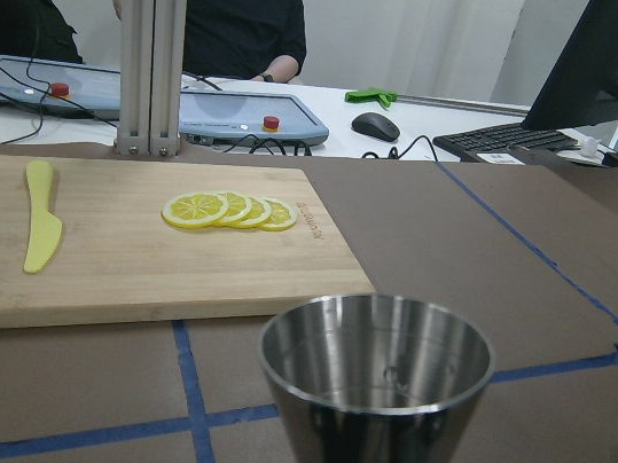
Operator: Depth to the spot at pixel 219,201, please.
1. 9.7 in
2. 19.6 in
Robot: 2.
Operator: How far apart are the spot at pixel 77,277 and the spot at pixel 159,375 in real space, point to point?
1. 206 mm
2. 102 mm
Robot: 2.
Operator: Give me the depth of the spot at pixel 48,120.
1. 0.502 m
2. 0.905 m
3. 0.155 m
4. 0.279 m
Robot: 2.
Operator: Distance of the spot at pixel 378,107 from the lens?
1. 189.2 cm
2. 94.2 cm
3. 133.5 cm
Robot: 3.
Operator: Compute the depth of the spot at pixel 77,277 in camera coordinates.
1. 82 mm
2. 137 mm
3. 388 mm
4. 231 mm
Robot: 3.
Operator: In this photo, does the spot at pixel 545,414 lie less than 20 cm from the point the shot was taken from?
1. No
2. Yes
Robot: 1.
